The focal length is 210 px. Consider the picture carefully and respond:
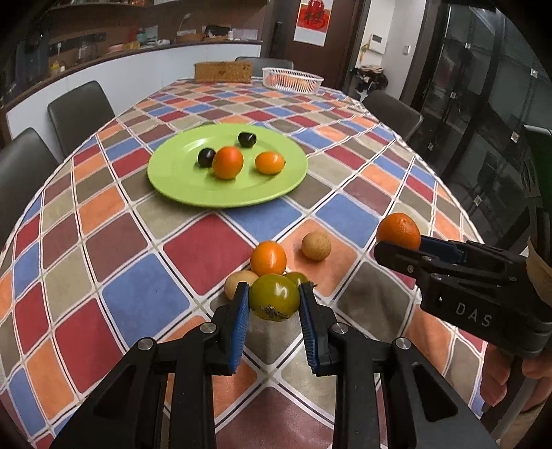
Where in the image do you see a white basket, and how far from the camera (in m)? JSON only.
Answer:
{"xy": [292, 80], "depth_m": 0.675}

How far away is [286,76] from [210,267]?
80.5 centimetres

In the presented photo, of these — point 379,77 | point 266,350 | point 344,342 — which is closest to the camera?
point 344,342

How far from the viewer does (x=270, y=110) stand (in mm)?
480

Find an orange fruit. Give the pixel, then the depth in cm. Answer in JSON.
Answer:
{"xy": [268, 257], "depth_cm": 16.4}

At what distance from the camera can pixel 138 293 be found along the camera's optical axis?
0.494 ft

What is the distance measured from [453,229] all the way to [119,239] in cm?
49.4

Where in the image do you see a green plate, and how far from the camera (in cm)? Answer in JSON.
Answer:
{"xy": [179, 180], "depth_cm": 23.6}

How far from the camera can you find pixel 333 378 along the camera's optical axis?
130mm

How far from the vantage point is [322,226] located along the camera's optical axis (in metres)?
0.230

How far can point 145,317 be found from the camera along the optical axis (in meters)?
0.139

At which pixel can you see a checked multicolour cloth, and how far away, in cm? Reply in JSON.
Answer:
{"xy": [138, 301], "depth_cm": 14.6}

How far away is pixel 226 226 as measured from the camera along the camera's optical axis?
21.1 centimetres

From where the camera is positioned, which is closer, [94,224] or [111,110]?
[94,224]

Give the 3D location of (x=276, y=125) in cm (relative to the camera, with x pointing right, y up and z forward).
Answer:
(0.6, 23.3, 40.9)

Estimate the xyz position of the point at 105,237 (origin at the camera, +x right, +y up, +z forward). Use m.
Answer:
(-0.185, -0.002, 0.180)

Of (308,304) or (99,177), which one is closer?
(308,304)

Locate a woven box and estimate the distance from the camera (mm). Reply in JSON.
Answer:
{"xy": [223, 71], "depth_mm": 686}

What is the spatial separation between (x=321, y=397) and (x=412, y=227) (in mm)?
148

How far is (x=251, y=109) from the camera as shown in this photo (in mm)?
472

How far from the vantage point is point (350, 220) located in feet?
0.799

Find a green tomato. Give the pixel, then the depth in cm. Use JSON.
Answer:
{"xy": [274, 296], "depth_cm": 10.7}

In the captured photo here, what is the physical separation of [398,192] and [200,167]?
31.7 centimetres
